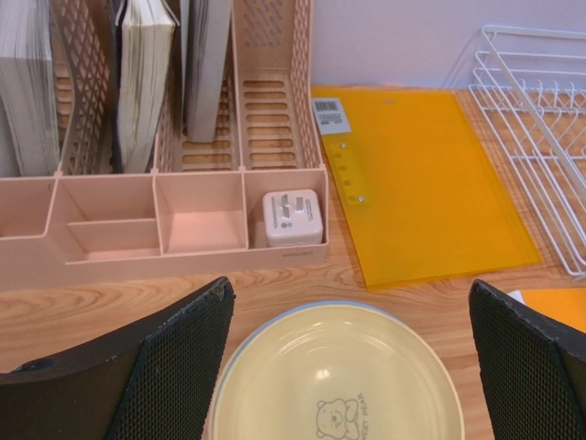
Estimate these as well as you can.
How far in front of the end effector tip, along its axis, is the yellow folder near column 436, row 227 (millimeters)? Approx. 258 mm
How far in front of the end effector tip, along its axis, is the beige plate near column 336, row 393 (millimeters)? Approx. 56 mm
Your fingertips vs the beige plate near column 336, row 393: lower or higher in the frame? Higher
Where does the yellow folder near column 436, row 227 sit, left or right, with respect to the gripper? Right
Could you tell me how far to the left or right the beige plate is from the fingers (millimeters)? Left by 15 mm
